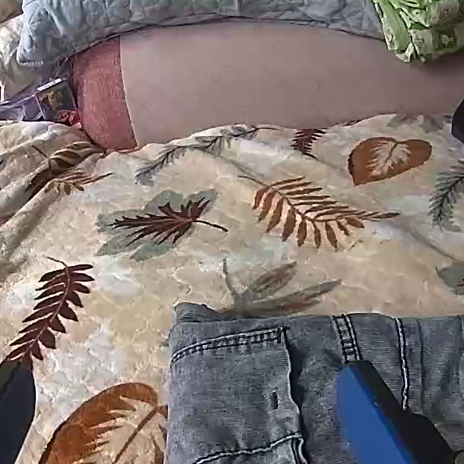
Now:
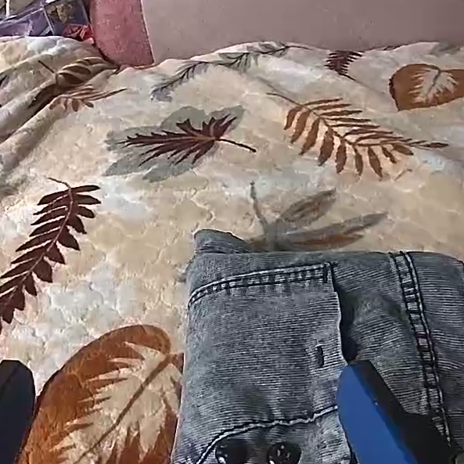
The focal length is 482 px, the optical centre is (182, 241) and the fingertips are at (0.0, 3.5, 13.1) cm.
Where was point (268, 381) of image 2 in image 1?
[234, 420]
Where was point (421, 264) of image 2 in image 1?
[358, 323]
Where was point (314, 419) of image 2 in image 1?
[270, 447]
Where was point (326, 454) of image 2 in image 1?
out of view
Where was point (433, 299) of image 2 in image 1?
[368, 351]
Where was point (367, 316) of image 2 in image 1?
[312, 367]
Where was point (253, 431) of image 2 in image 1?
[223, 458]
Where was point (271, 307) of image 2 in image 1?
[236, 363]
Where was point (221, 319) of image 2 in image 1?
[197, 374]
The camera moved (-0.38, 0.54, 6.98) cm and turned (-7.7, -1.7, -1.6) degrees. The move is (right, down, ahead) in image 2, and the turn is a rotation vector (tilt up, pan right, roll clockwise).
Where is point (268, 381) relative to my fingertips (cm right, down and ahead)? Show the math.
Same point in image 1: (234, 420)
Lens distortion: too large to triangulate
Depth ≈ 22.5 cm
Right of the camera ≈ 4.2 cm
Down from the camera ≈ 6.8 cm
From the fingertips = (right, down, depth) - fingertips = (4.2, 6.8, 22.5) - (0.0, 3.5, 13.1) = (4.2, 3.3, 9.4) cm
Between the fingers? no
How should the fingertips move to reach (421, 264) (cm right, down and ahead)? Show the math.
Same point in image 1: (358, 323)
Lens distortion: too large to triangulate
Depth ≈ 24.6 cm
Right of the camera ≈ 13.4 cm
Down from the camera ≈ 1.3 cm
From the fingertips = (right, down, depth) - fingertips = (13.4, 1.3, 24.6) - (0.0, 3.5, 13.1) = (13.4, -2.2, 11.5) cm
Between the fingers? no
